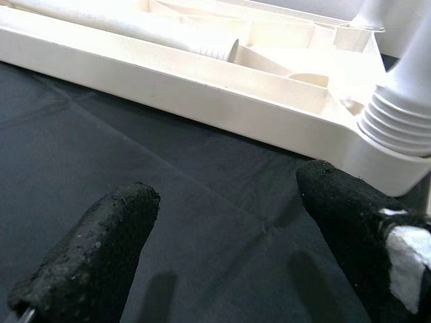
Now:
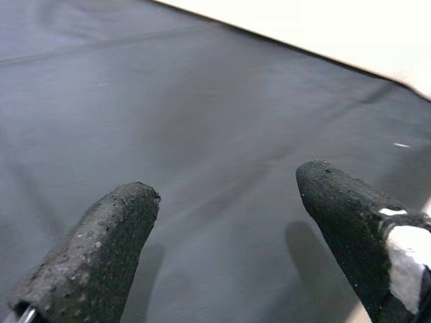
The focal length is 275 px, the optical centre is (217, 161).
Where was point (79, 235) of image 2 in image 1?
on the gripper
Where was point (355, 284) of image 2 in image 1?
on the gripper
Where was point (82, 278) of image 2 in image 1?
on the gripper
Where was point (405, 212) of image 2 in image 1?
on the gripper
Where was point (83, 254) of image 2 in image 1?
on the gripper
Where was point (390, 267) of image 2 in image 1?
on the gripper
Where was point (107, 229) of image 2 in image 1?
on the gripper
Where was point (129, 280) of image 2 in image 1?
on the gripper
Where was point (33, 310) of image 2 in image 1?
on the gripper
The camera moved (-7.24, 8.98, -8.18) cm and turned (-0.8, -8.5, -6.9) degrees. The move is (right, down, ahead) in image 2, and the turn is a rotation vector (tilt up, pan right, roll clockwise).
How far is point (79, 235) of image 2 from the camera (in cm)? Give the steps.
Match in image 1: it moves with the camera, so can't triangulate
Depth by eye: about 6.6 cm
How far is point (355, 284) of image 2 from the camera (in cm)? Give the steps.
Match in image 1: it moves with the camera, so can't triangulate
Depth by eye: about 7.6 cm
